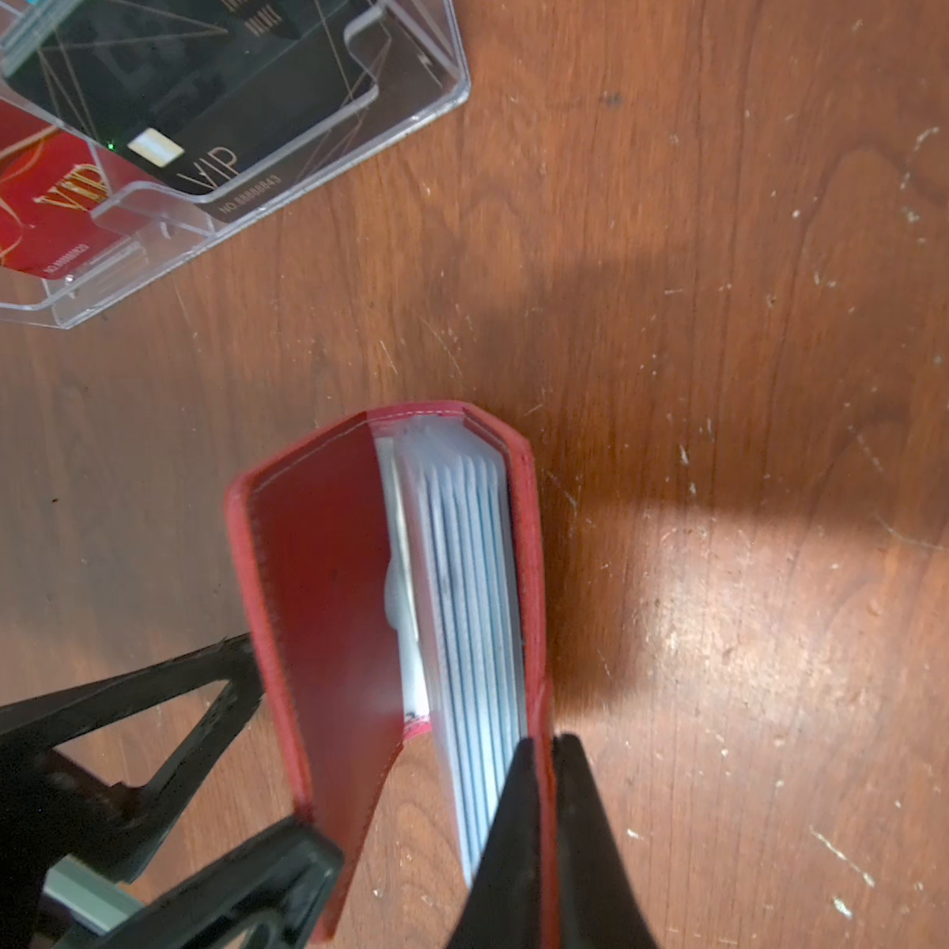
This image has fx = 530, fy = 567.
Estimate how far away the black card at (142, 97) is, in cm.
12.2
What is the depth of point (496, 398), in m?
0.150
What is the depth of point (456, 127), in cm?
13.9
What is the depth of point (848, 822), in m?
0.138
